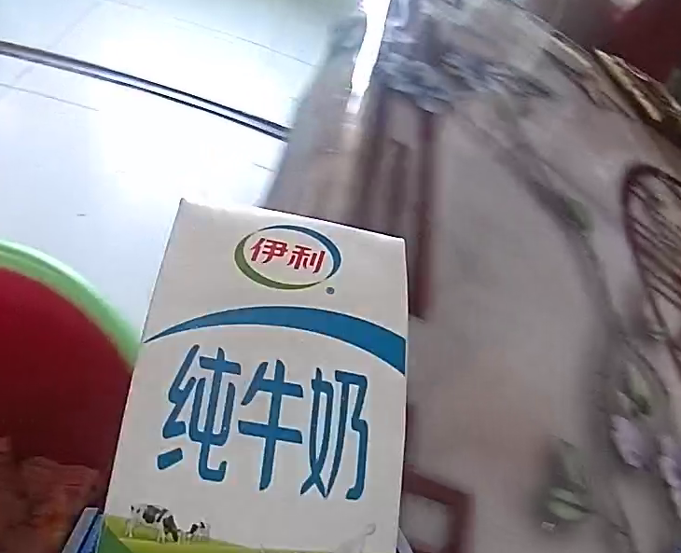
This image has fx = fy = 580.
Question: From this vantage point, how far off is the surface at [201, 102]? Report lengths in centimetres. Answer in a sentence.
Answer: From the lens, the surface at [201, 102] is about 146.7 cm away.

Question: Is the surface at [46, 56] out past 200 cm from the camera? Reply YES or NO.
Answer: NO

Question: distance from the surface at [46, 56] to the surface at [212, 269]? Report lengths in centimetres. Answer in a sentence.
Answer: The surface at [46, 56] and the surface at [212, 269] sit about 158.9 cm from each other.

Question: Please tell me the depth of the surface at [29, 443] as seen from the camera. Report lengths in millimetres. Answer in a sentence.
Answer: From where the picture was taken, the surface at [29, 443] is about 385 mm away.

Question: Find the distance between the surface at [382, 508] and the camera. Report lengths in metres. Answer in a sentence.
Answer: The surface at [382, 508] sits 0.095 m from the camera.

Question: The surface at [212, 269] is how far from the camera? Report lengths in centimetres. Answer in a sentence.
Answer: The camera is separated from the surface at [212, 269] by 11.0 cm.

